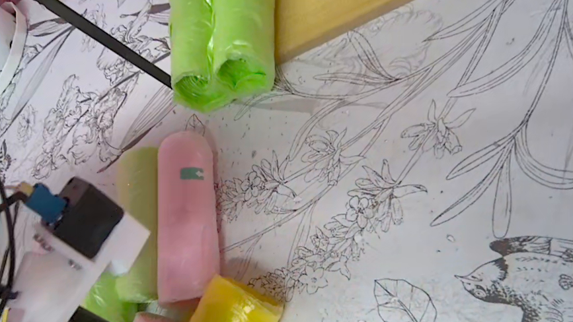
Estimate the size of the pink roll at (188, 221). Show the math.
Real size ≈ 13.5 cm
Opposite edges: (188, 131), (188, 299)
Size in the image = 299 - 131 = 168 px
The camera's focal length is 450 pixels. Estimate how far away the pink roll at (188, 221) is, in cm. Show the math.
Depth = focal length × real size / size in the image = 450 × 13.5 / 168 = 36.2 cm
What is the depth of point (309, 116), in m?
0.359
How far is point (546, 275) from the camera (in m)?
0.242
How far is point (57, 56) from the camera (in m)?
0.654
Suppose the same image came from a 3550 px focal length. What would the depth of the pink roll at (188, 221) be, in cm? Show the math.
Depth = focal length × real size / size in the image = 3550 × 13.5 / 168 = 285.3 cm
